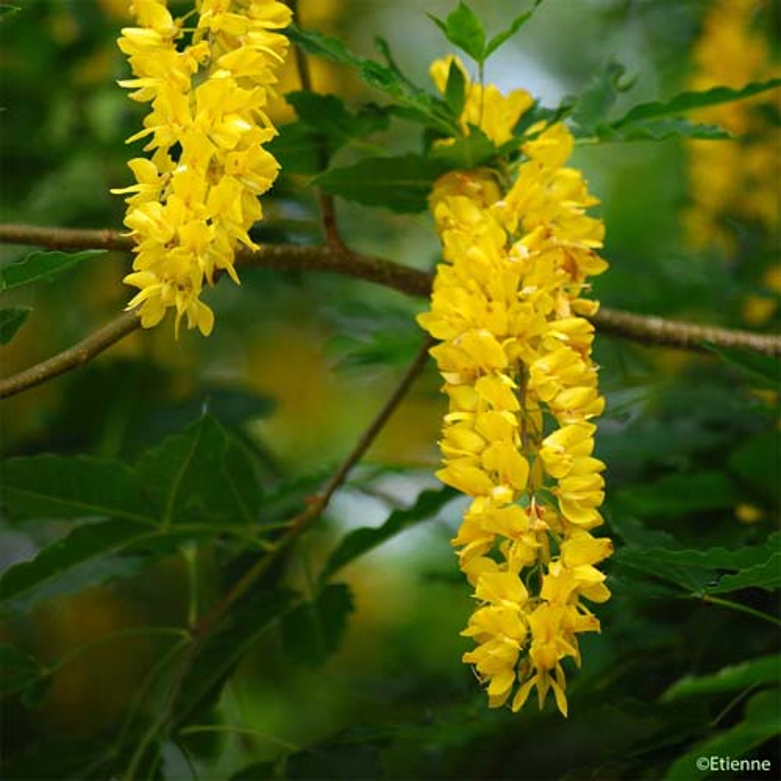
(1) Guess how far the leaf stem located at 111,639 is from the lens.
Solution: Estimated at 72.1cm.
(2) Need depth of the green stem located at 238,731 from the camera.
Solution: Looks like 65.7cm.
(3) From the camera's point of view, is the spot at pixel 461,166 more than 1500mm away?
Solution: no
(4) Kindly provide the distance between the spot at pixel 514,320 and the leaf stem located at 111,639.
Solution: Just about 25.0cm.
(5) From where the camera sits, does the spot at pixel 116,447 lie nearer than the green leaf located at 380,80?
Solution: no
